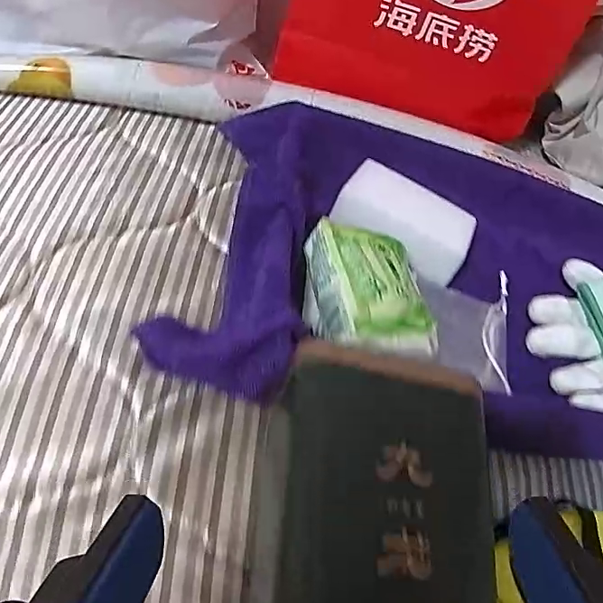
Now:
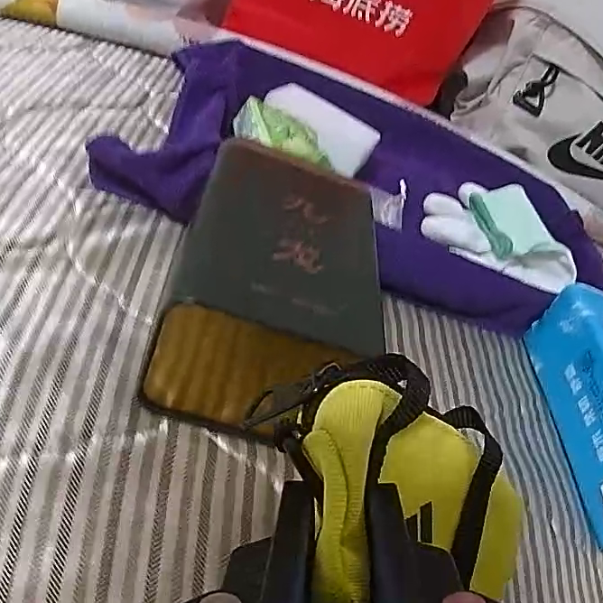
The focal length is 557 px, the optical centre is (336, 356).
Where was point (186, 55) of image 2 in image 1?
[236, 135]
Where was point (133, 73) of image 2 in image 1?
[175, 158]
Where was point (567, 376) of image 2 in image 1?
out of view
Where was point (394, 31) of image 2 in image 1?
[477, 57]
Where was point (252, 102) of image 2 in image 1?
[324, 229]
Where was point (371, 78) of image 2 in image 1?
[454, 118]
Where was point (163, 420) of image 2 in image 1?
out of view
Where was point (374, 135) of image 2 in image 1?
[469, 224]
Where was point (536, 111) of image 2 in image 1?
out of view
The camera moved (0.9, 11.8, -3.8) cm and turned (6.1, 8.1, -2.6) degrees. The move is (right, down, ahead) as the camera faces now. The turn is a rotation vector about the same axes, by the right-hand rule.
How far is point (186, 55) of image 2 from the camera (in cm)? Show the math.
Match in image 1: (236, 135)
Lens distortion: too large to triangulate
Estimated depth ≈ 37.1 cm
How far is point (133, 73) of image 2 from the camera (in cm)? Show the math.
Match in image 1: (175, 158)
Lens distortion: too large to triangulate
Estimated depth ≈ 36.7 cm
